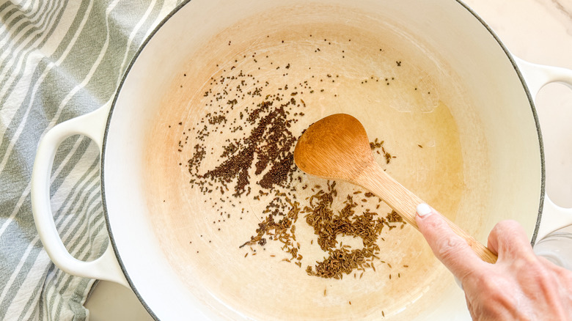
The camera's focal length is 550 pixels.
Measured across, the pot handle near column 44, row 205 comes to 52 mm.
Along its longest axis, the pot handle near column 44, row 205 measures 95 mm.
